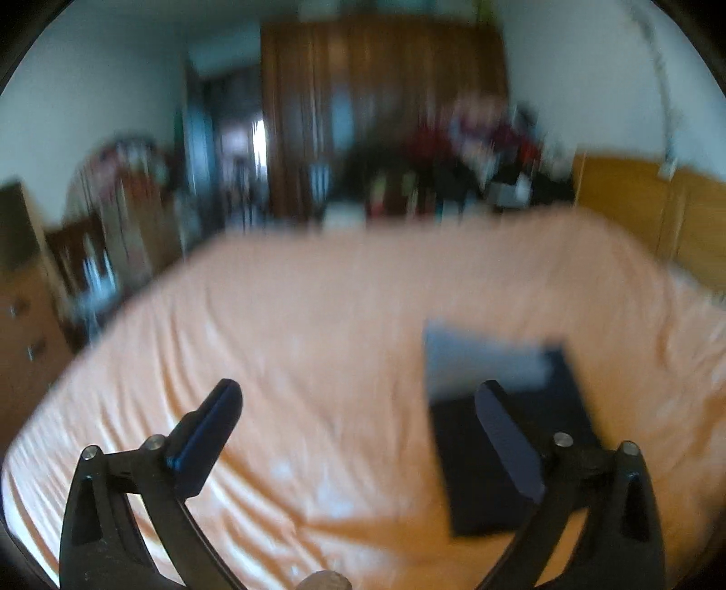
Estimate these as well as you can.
(1) Depth estimate for the folded dark navy garment at (x=473, y=461), please. In meters, please.
Solution: 0.27
(2) Depth estimate for the brown wardrobe at (x=381, y=105), please. In meters, please.
Solution: 1.68
(3) Depth estimate for the spot at pixel (x=391, y=105), please. In meters, please.
Solution: 1.68
(4) Depth estimate for the orange bed cover at (x=317, y=341), please. In meters, please.
Solution: 0.55
(5) Depth estimate for the spot at pixel (x=392, y=188), please. In meters, please.
Solution: 1.57
(6) Depth estimate for the spot at pixel (x=569, y=130), please. In meters, please.
Solution: 1.07
